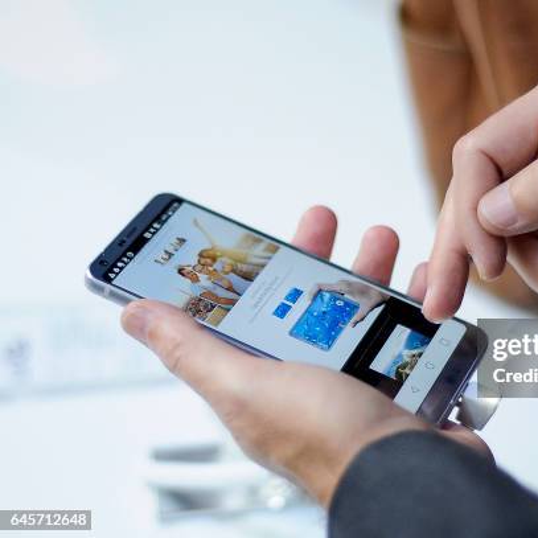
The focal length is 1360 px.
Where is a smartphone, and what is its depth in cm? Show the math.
Position in the image: (287, 302)
Edges: (116, 238), (469, 377)
Apparent size = sqrt((469 - 116)^2 + (377 - 238)^2) = 379 px
True size ≈ 13.2 cm
Depth = focal length * true size / apparent size = 1360 * 13.2 / 379 = 47.4 cm
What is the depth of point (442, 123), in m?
0.63
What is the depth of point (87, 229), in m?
0.66
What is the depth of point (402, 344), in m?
0.47
